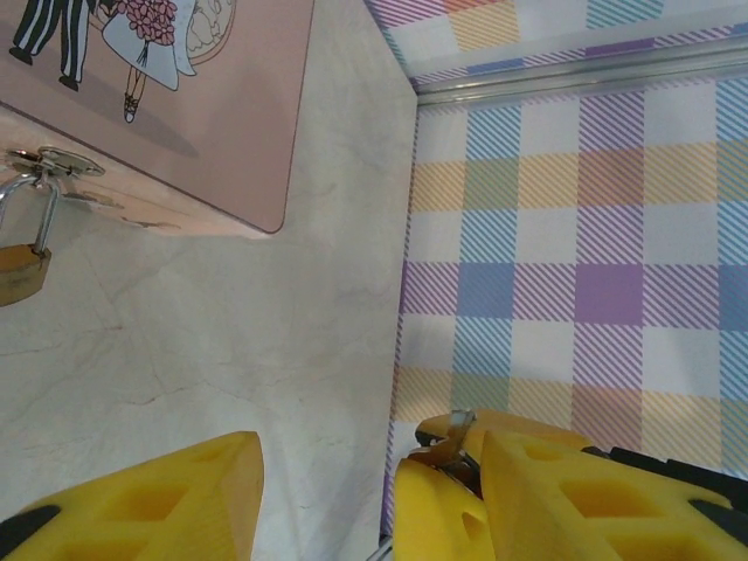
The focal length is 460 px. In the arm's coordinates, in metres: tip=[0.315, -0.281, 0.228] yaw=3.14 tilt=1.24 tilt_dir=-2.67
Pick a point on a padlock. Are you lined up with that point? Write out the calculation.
Padlock: at (21, 271)
Going straight down, the gripper lands: left of the picture
Gap right in the picture ~ 0.043 m
Gap up in the picture ~ 0.040 m
Picture right, in the arm's axes = (cos(yaw), sin(yaw)) = (cos(3.14), sin(3.14)) = (-1.000, 0.002)
Picture up, in the arm's axes = (-sin(yaw), cos(yaw)) = (-0.002, -1.000)
Move = gap right * picture right + gap up * picture up = 0.043 * (-1.000, 0.002) + 0.040 * (-0.002, -1.000) = (-0.043, -0.040) m
Target = tip + move = (0.315, -0.281) + (-0.043, -0.040) = (0.272, -0.321) m
Length of the move = sqrt((-0.043)**2 + (-0.040)**2) = 0.059 m
Lined up (within 0.02 m)? 0.059 >= 0.02, so no
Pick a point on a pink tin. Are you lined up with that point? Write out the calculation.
Pink tin: at (235, 118)
Going straight down, the gripper lands: left of the picture
Gap right in the picture ~ 0.106 m
Gap up in the picture ~ 0.117 m
Picture right, in the arm's axes = (cos(yaw), sin(yaw)) = (cos(3.14), sin(3.14)) = (-1.000, 0.002)
Picture up, in the arm's axes = (-sin(yaw), cos(yaw)) = (-0.002, -1.000)
Move = gap right * picture right + gap up * picture up = 0.106 * (-1.000, 0.002) + 0.117 * (-0.002, -1.000) = (-0.106, -0.117) m
Target = tip + move = (0.315, -0.281) + (-0.106, -0.117) = (0.209, -0.398) m
Length of the move = sqrt((-0.106)**2 + (-0.117)**2) = 0.158 m
Lined up (within 0.02 m)? 0.158 >= 0.02, so no
